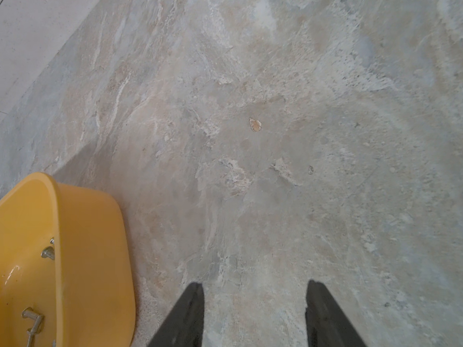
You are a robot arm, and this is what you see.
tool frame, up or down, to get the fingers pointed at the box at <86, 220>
It's down in the gripper's frame.

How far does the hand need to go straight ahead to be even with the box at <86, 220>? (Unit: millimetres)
Something like 95 mm.

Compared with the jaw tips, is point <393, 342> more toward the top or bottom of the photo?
Point <393, 342> is closer to the bottom edge than the jaw tips.

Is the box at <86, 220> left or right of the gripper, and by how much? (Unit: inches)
Maybe 5.2 in left.

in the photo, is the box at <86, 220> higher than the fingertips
Yes.

